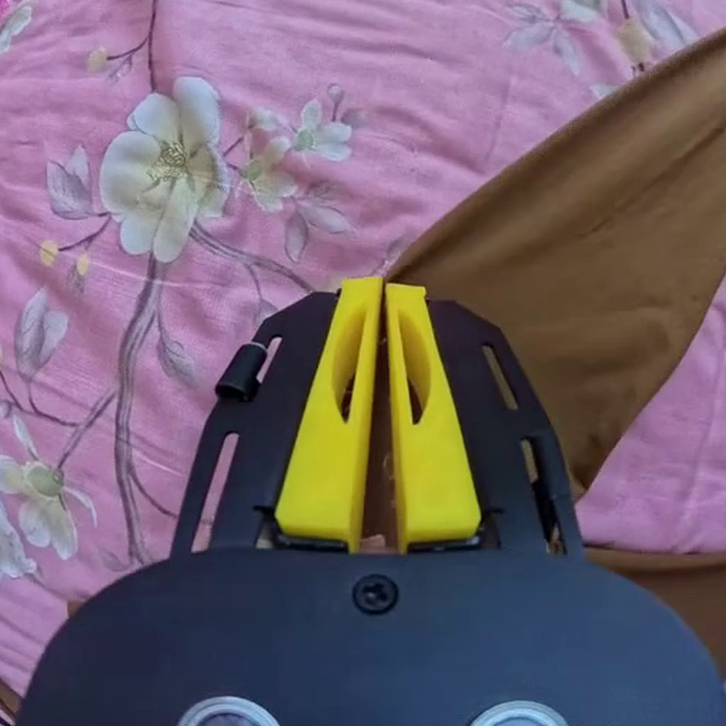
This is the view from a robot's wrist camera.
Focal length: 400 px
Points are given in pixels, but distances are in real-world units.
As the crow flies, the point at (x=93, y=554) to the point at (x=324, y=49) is 323 millimeters.
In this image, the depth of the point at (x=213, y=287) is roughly 187 millimeters.
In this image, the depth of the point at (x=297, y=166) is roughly 185 millimeters.
